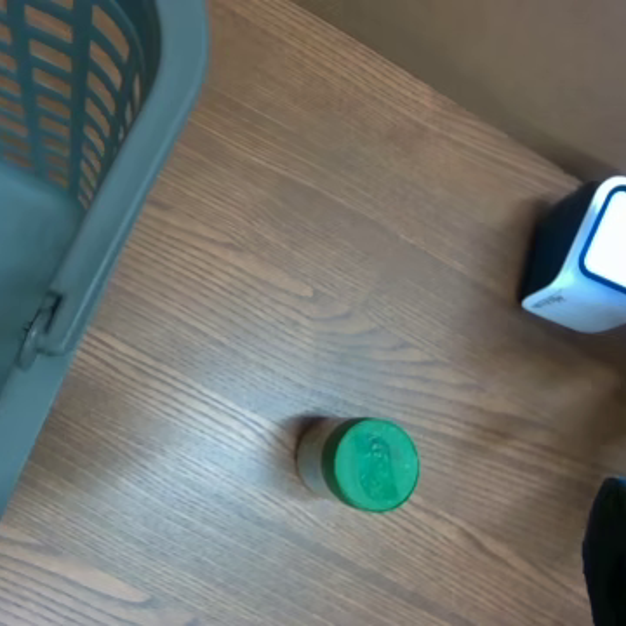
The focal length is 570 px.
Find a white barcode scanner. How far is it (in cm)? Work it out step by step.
Position in the image: (595, 259)
Edges: (576, 330), (617, 175)
Apparent span = sqrt((617 - 576)^2 + (330 - 175)^2) = 160 px
True span ≈ 14.5 cm
Depth = focal length * true span / apparent span = 570 * 14.5 / 160 = 51.7 cm
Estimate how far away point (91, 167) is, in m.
0.39
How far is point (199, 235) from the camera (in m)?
0.49
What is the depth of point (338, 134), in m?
0.54
